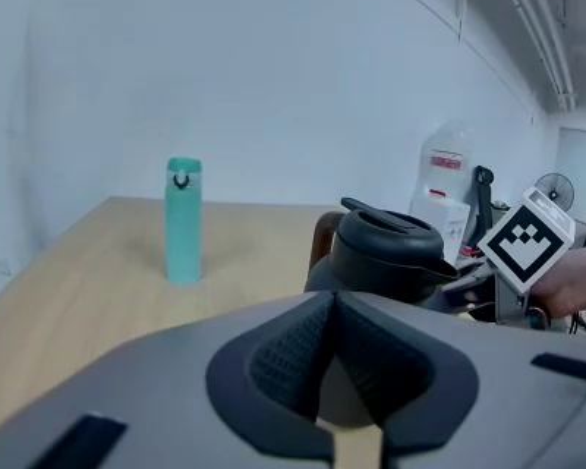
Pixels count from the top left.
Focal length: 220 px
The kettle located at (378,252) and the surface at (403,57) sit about 1470 millimeters from each other.
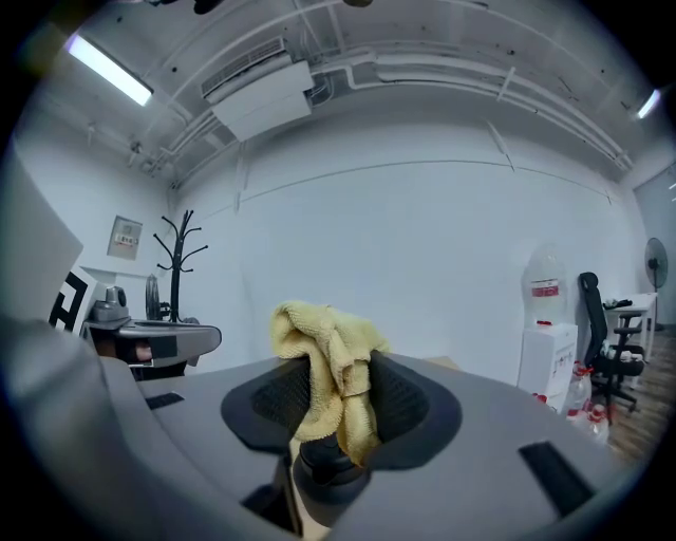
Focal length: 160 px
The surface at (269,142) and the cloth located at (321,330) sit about 2423 millimeters from each other.
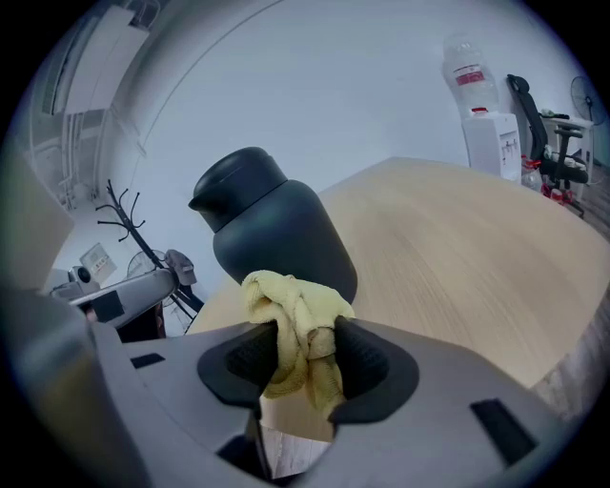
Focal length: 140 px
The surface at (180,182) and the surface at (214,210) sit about 1498 millimeters from each other.
